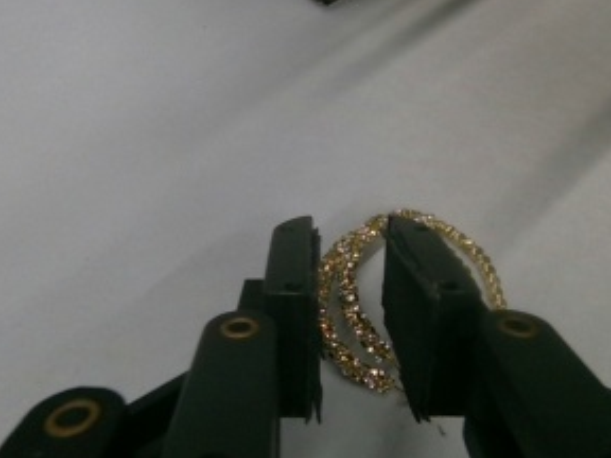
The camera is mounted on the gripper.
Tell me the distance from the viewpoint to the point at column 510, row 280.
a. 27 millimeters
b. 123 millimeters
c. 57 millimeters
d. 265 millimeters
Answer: b.
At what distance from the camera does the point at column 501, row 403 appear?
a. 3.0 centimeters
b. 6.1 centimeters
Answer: b.
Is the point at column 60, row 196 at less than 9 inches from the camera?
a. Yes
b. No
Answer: a.
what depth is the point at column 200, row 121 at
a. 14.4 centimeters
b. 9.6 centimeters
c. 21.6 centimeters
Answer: a.
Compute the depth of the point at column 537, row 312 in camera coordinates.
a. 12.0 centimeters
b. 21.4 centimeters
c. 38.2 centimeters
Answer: a.
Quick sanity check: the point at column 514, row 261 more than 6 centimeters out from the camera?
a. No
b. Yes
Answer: b.
